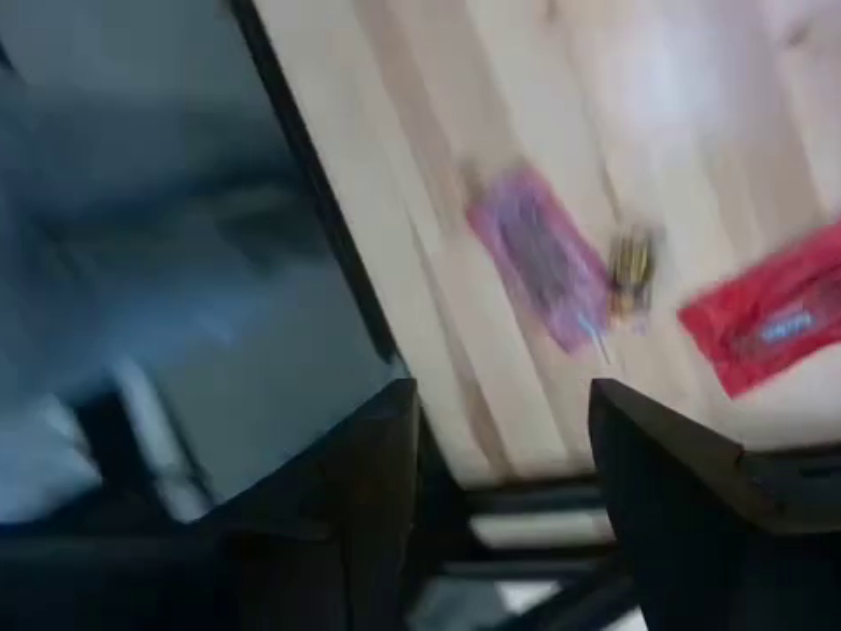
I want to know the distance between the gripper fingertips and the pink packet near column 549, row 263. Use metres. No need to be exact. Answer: The fingertips are 0.24 m from the pink packet near column 549, row 263.
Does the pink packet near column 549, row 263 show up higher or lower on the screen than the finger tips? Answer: The pink packet near column 549, row 263 is higher in the photo.
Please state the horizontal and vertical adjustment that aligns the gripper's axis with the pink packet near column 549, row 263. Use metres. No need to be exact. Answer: In the gripper's frame, pointing the fingers straight at the pink packet near column 549, row 263 calls for a shift of 0.04 m right and 0.04 m down.
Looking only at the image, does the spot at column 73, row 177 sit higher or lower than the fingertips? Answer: The spot at column 73, row 177 is higher in the image.
